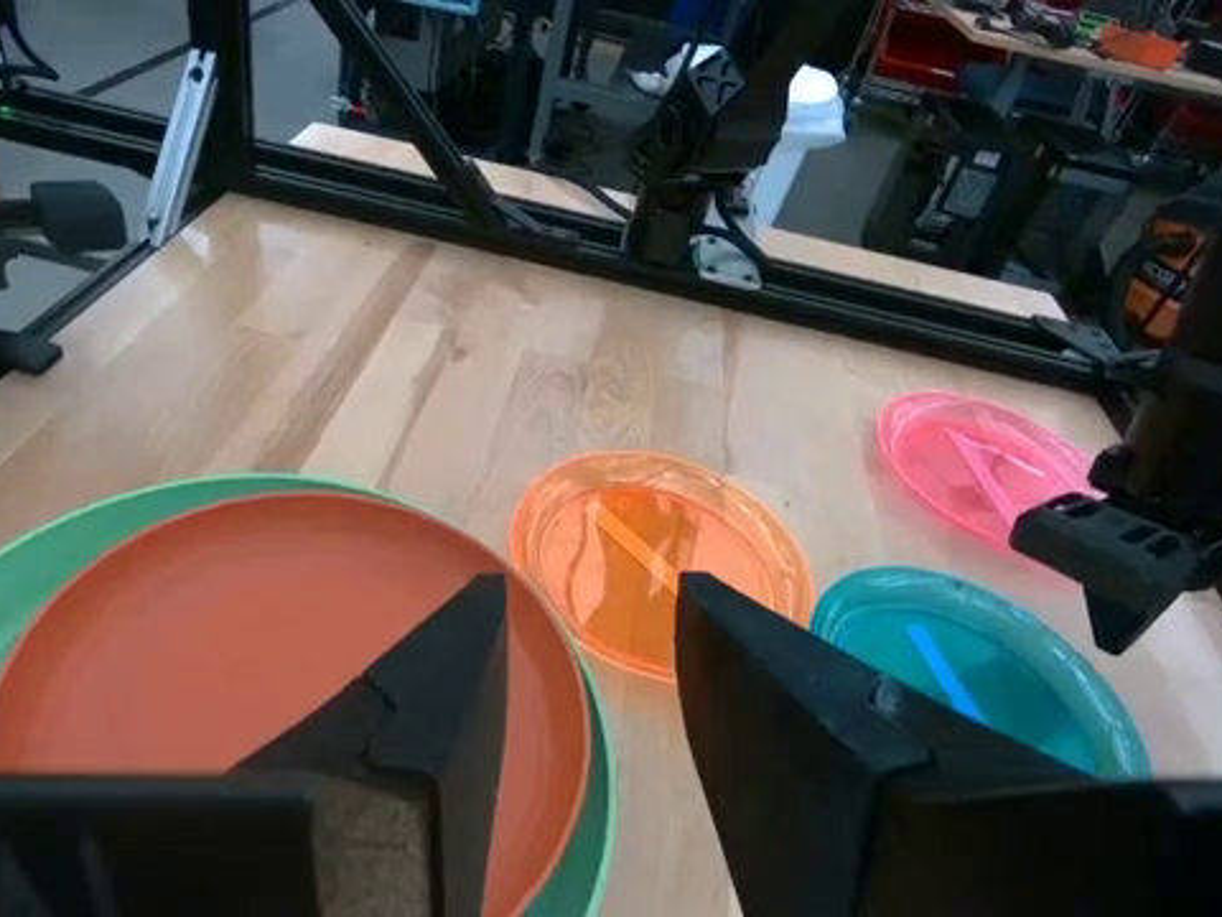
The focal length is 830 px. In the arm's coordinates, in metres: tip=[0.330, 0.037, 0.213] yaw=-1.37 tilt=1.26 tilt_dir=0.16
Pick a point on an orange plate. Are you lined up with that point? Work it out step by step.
Orange plate: pixel (240, 610)
Spot straight below the gripper: below the image
Gap right in the image ≈ -0.092 m
Gap up in the image ≈ 0.139 m
Image right, in the arm's axes = (cos(yaw), sin(yaw)) = (cos(-1.37), sin(-1.37)) = (0.199, -0.980)
Image up, in the arm's axes = (-sin(yaw), cos(yaw)) = (0.980, 0.199)
Move = gap right · image right + gap up · image up = -0.092 · (0.199, -0.980) + 0.139 · (0.980, 0.199) = (0.118, 0.118) m
New position = tip + move = (0.330, 0.037) + (0.118, 0.118) = (0.448, 0.155) m
Distance to move = √(0.118² + 0.118²) = 0.167 m
Lined up (within 0.02 m)? 0.167 ≥ 0.02, so no
